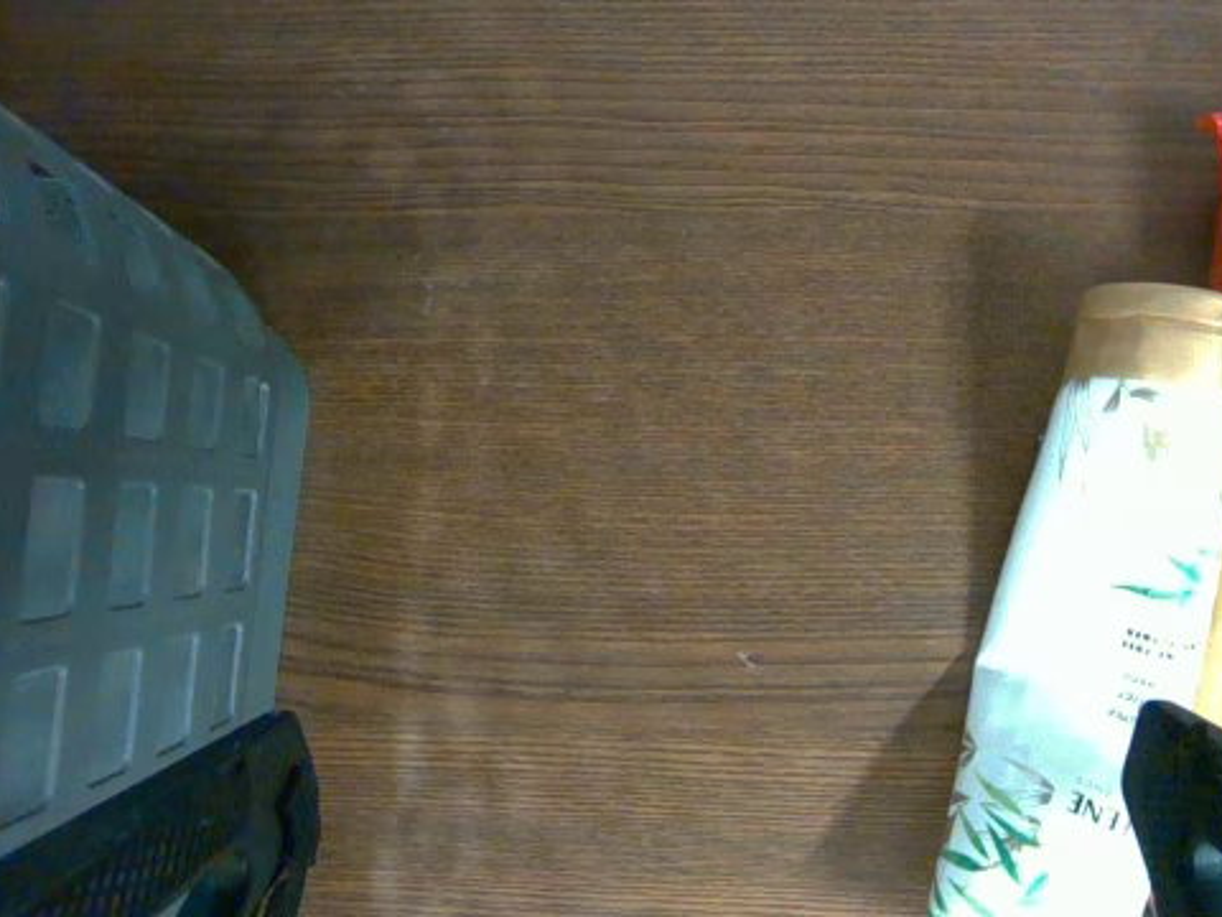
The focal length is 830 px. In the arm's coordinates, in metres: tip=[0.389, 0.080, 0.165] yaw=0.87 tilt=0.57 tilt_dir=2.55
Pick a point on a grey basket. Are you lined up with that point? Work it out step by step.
Grey basket: pixel (108, 398)
Spot straight below the gripper: (756, 624)
Error right in the image ≈ -0.132 m
Error up in the image ≈ 0.052 m
Image right, in the arm's axes = (cos(yaw), sin(yaw)) = (cos(0.87), sin(0.87)) = (0.645, 0.764)
Image up, in the arm's axes = (-sin(yaw), cos(yaw)) = (-0.764, 0.645)
Move = error right × image right + error up × image up = -0.132 × (0.645, 0.764) + 0.052 × (-0.764, 0.645) = (-0.125, -0.067) m
New position = tip + move = (0.389, 0.080) + (-0.125, -0.067) = (0.264, 0.013) m
Distance to move = √((-0.125)² + (-0.067)²) = 0.142 m
Lined up (within 0.02 m)? 0.142 ≥ 0.02, so no
